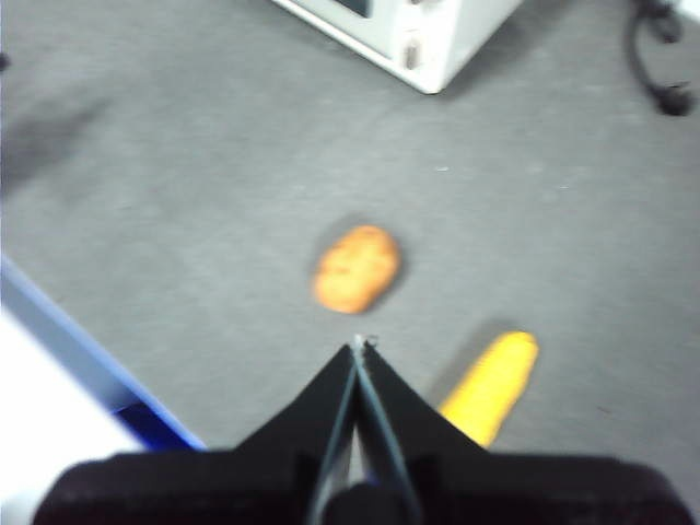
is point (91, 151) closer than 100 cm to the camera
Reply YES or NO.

YES

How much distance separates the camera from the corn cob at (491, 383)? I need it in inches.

16.5

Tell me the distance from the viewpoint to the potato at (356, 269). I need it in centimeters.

44.4

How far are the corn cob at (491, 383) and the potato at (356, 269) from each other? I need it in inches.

6.0

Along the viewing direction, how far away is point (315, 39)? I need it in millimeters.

614

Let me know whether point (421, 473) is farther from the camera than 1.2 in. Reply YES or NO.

YES

